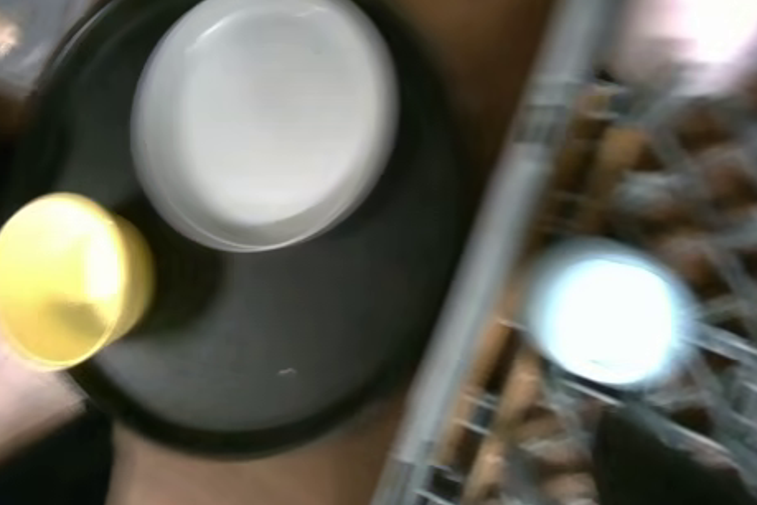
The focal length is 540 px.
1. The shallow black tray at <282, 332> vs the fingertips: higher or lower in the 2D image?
Higher
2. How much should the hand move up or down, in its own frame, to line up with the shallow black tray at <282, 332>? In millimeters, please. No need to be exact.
Down: 149 millimeters
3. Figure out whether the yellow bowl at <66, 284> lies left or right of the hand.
Left
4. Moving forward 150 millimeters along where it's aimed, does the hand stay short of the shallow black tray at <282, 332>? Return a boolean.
True
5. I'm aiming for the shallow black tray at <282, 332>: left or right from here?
Left
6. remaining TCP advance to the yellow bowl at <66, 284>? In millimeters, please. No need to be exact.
294 millimeters
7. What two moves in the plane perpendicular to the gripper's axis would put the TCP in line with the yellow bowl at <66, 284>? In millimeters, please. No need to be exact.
Left: 227 millimeters / down: 142 millimeters
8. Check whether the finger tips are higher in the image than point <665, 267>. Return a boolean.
False
